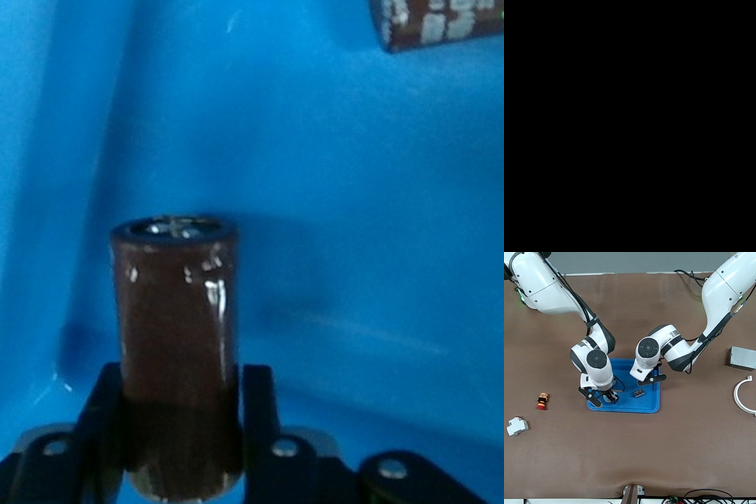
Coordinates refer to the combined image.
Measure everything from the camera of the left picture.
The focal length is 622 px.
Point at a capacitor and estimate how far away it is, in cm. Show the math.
Location: (178, 350)
Endpoints: (174, 215), (181, 502)
Size in the image = sqrt((181 - 174)**2 + (502 - 215)**2) = 287 px
Real size ~ 6.5 cm
Distance = focal length * real size / size in the image = 622 * 6.5 / 287 = 14.1 cm
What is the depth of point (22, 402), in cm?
16.7
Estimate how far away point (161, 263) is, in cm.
13.3
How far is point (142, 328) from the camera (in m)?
0.136
